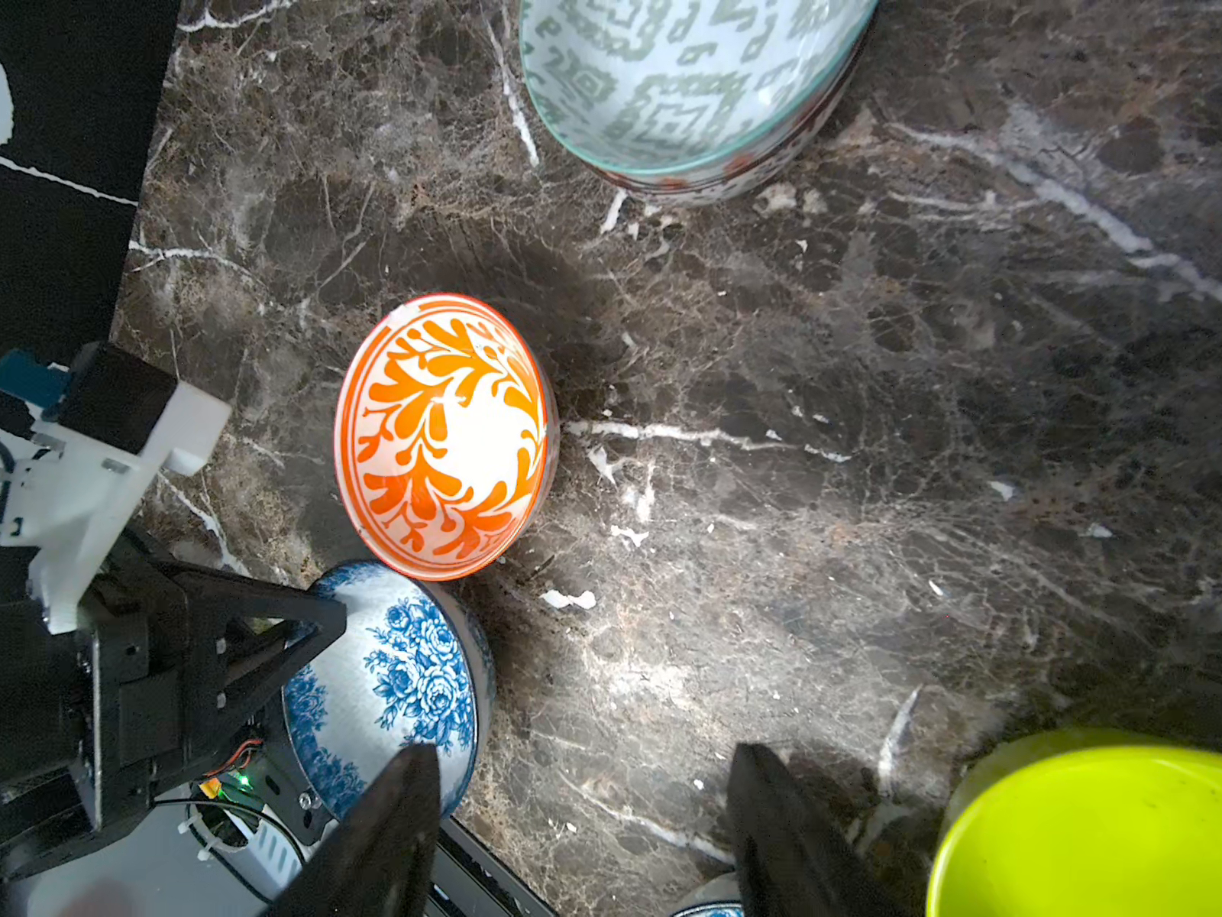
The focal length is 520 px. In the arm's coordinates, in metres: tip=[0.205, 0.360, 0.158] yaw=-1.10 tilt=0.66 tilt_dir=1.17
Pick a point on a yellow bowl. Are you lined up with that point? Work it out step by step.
Yellow bowl: pixel (1111, 832)
Where the gripper would land, going straight down: (729, 605)
Gap right in the image ≈ 0.121 m
Gap up in the image ≈ -0.055 m
Image right, in the arm's axes = (cos(yaw), sin(yaw)) = (cos(-1.10), sin(-1.10)) = (0.454, -0.891)
Image up, in the arm's axes = (-sin(yaw), cos(yaw)) = (0.891, 0.454)
Move = gap right · image right + gap up · image up = 0.121 · (0.454, -0.891) + (-0.055) · (0.891, 0.454) = (0.006, -0.133) m
Goal = tip + move = (0.205, 0.360) + (0.006, -0.133) = (0.211, 0.227) m
Distance to move = √(0.006² + (-0.133)²) = 0.133 m
Lined up (within 0.02 m)? 0.133 ≥ 0.02, so no
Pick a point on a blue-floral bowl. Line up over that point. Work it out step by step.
Blue-floral bowl: pixel (398, 685)
Where the gripper would land, going straight down: (729, 605)
Gap right in the image ≈ -0.168 m
Gap up in the image ≈ -0.052 m
Image right, in the arm's axes = (cos(yaw), sin(yaw)) = (cos(-1.10), sin(-1.10)) = (0.454, -0.891)
Image up, in the arm's axes = (-sin(yaw), cos(yaw)) = (0.891, 0.454)
Move = gap right · image right + gap up · image up = -0.168 · (0.454, -0.891) + (-0.052) · (0.891, 0.454) = (-0.123, 0.126) m
Goal = tip + move = (0.205, 0.360) + (-0.123, 0.126) = (0.082, 0.486) m
Distance to move = √((-0.123)² + 0.126²) = 0.176 m
Already lined up (within 0.02 m)? 0.176 ≥ 0.02, so no
